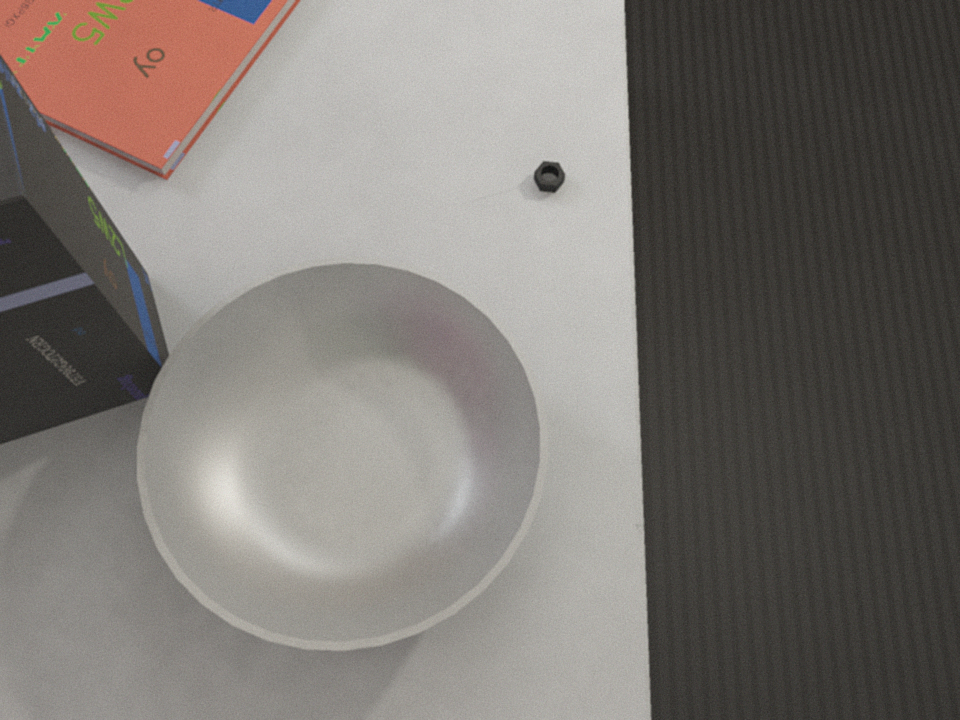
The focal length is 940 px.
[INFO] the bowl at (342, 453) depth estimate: 15.2 inches
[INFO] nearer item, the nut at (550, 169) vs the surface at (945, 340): The nut at (550, 169)
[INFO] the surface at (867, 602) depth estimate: 39.8 inches
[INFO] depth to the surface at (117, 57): 17.8 inches
